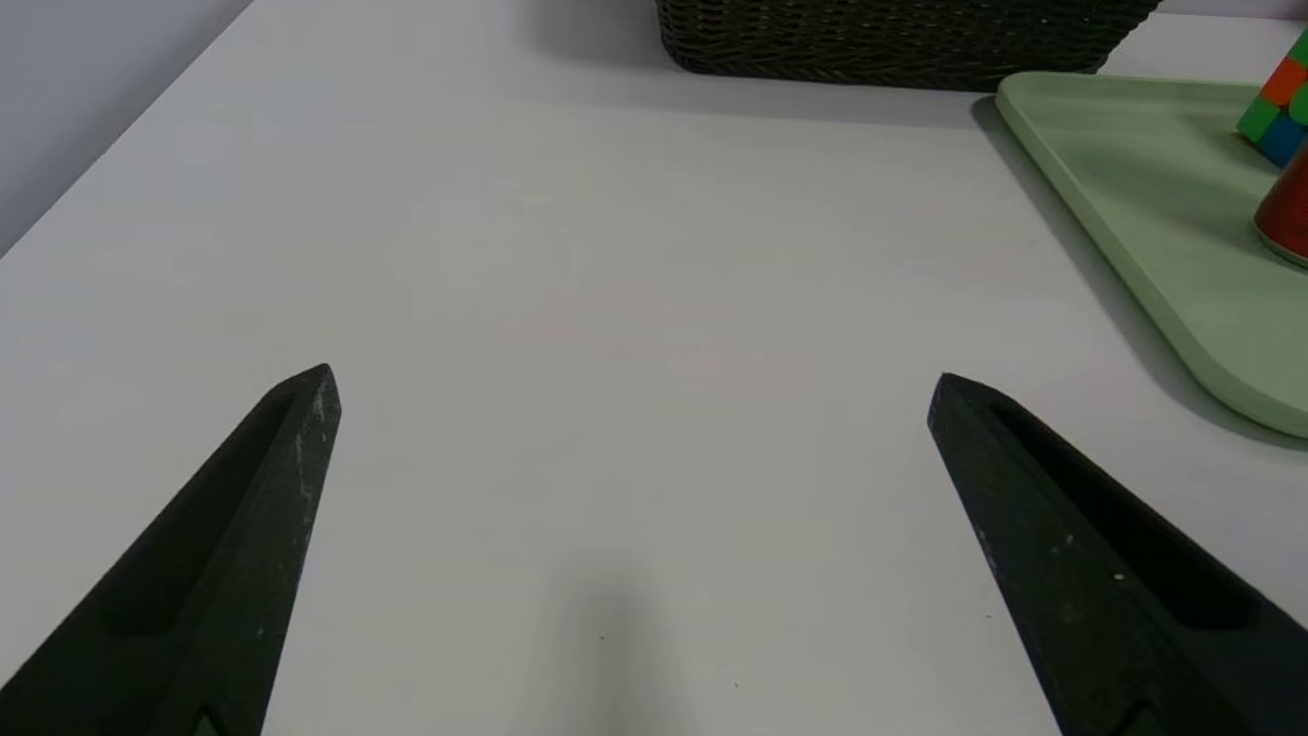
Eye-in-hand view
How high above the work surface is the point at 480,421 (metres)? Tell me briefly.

Its height is 0.000 meters.

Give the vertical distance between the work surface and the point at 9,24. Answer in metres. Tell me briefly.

Its height is 0.053 meters.

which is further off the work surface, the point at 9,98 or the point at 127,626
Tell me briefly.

The point at 127,626 is higher.

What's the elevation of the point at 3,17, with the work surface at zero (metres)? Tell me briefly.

Its height is 0.057 meters.

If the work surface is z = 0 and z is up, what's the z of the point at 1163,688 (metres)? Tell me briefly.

Its height is 0.105 meters.

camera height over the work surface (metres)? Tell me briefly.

It's 0.174 meters up.

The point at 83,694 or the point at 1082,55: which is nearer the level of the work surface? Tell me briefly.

The point at 1082,55 is lower.

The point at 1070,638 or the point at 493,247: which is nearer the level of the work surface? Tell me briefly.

The point at 493,247 is lower.

